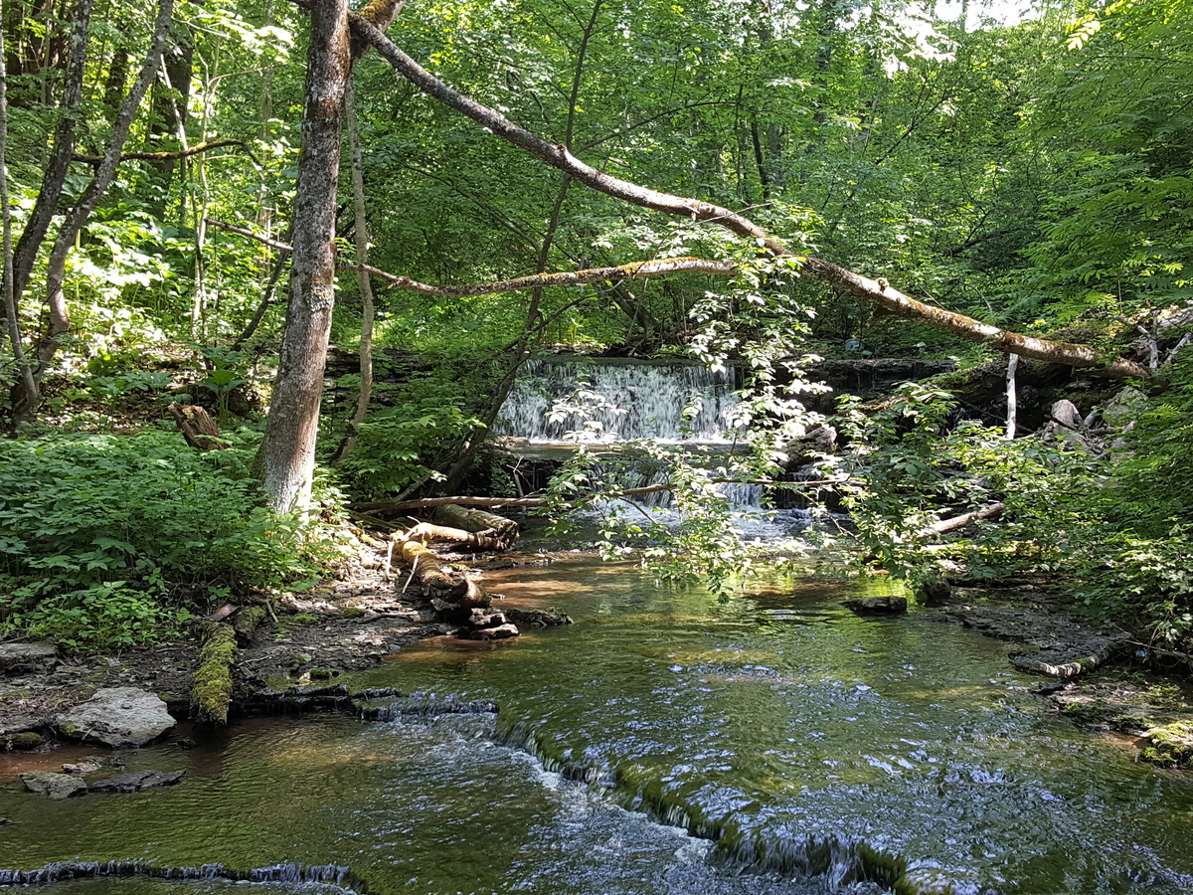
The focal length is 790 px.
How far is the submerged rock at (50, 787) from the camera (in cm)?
395.3
